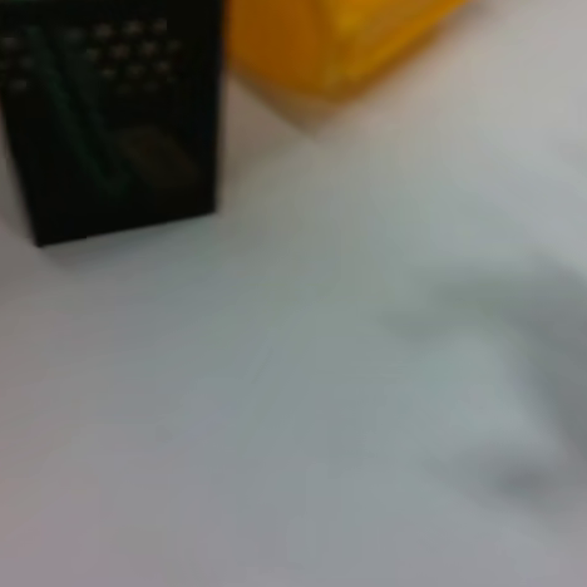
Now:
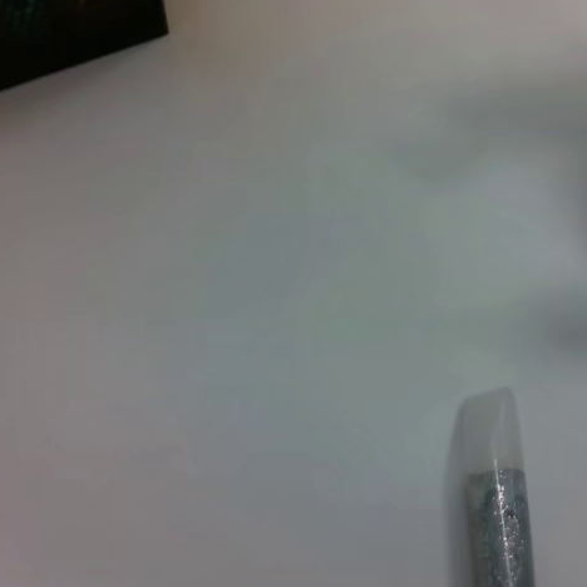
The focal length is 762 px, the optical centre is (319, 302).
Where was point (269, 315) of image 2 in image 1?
[268, 446]
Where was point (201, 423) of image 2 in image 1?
[200, 531]
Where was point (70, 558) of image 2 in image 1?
out of view
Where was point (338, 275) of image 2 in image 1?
[329, 420]
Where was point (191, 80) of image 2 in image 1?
[229, 250]
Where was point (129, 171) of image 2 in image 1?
[170, 315]
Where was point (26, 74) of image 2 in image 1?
[101, 230]
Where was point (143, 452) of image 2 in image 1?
[148, 550]
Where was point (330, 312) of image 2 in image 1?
[319, 450]
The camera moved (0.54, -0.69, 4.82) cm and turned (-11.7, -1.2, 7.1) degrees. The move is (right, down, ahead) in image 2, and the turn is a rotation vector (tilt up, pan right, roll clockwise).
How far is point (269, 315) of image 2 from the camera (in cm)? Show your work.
In image 1: (268, 446)
Lens distortion: small
Corrected for the turn = (268, 446) rotated by (11.7, 1.2, -7.1) degrees = (293, 293)
Disparity in x = 293 - 269 = 24 px
Pixels from centre = 293 - 319 = -26 px
Depth = (focal length * move right - pixels from centre * move ahead) / disparity = (762 * 0.54 - (-26) * 4.82) / 24 = (411.48 - (-125.32)) / 24 = 536.8 / 24 = 22.4 cm
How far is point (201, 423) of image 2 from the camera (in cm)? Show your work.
In image 1: (200, 531)
Lens distortion: small
Corrected for the turn = (200, 531) rotated by (11.7, 1.2, -7.1) degrees = (239, 380)
Disparity in y = 380 - 423 = -43 px
Pixels from centre = 380 - 302 = 78 px
Depth = (focal length * move down - pixels from centre * move ahead) / disparity = (762 * (-0.69) - 78 * 4.82) / (-43) = (-525.78 - 375.96) / (-43) = -901.74 / (-43) = 21.0 cm
